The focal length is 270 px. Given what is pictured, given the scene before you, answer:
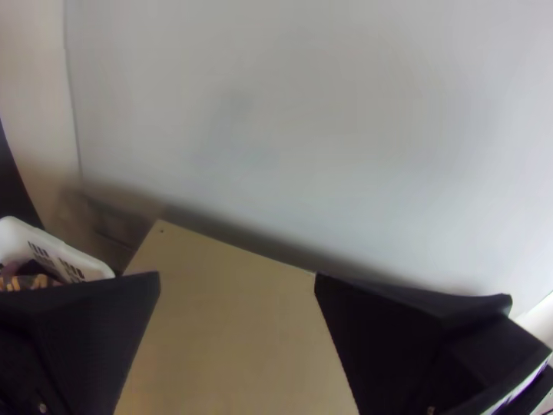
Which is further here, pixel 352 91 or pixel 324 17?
pixel 352 91

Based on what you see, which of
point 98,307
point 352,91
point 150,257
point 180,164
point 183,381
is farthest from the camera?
point 180,164

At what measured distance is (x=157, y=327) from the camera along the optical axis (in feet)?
1.22

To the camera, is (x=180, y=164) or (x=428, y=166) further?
(x=180, y=164)

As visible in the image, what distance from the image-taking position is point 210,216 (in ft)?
2.19

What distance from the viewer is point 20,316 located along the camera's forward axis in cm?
3.0

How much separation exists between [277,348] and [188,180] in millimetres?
425

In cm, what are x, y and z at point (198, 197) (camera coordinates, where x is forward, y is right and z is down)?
(63.5, -19.2, -2.6)

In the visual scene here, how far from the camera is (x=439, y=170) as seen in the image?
1.520 feet

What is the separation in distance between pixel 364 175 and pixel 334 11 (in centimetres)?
31.2

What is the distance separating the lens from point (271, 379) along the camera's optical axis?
36.7 cm

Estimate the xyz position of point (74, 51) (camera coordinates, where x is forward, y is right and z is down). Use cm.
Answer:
(41.7, -46.7, -38.9)

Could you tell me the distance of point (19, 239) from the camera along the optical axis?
408 mm

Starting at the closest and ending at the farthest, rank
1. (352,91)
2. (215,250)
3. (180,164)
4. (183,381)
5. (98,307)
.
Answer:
(98,307), (183,381), (352,91), (215,250), (180,164)

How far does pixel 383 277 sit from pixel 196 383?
1.810ft

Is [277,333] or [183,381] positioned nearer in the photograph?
[183,381]

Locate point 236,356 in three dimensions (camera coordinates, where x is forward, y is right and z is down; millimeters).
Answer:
(381, -57, 243)

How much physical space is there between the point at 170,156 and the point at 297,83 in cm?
33.5

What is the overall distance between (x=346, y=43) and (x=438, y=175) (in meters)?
0.31

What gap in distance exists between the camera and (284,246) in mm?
681

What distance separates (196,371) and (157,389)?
0.07 meters

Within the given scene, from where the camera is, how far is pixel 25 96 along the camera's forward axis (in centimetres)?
52.0

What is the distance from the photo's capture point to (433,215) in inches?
20.95
